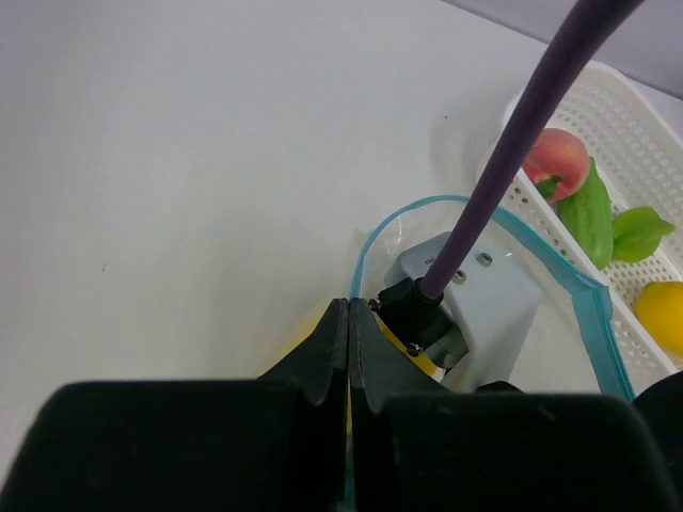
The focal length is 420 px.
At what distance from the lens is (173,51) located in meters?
0.39

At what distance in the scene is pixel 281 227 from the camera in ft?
1.21

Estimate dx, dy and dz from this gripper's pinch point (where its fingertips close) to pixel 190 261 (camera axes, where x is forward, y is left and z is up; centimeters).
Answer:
(18.4, 12.6, 1.5)

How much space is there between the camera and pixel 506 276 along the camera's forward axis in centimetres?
15.2

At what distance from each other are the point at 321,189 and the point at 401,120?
0.436 ft

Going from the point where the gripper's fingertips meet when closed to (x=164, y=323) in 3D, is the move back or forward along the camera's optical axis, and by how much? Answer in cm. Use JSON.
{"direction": "forward", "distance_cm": 16.4}

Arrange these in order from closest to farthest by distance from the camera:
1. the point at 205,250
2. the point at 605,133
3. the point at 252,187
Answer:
the point at 205,250
the point at 252,187
the point at 605,133

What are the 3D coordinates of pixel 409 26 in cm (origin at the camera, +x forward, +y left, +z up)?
(50.5, -7.6, 28.2)

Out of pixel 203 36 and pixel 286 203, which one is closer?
pixel 286 203

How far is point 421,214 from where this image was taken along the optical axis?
1.390ft

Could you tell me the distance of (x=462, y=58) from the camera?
1.696 feet

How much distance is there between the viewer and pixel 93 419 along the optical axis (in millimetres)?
32

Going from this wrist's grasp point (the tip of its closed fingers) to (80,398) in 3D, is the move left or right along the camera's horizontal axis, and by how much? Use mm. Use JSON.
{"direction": "left", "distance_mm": 23}

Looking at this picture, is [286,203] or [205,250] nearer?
[205,250]

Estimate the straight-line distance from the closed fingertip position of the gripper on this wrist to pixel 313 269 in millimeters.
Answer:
218

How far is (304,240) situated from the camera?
0.37 metres

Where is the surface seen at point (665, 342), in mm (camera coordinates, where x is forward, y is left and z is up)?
(432, -334, -90)

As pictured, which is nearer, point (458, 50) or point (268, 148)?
point (268, 148)

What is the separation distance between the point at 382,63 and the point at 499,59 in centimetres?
17.8

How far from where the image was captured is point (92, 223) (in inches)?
12.55

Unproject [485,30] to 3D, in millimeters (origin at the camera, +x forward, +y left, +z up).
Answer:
(550, -184, 301)

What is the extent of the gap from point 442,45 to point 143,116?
1.184ft

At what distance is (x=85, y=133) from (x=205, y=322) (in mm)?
186

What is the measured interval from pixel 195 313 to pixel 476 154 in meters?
0.34

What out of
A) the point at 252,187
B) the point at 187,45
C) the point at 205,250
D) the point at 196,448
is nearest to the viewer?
the point at 196,448

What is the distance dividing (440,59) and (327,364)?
50.4 cm

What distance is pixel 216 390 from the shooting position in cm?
3.4
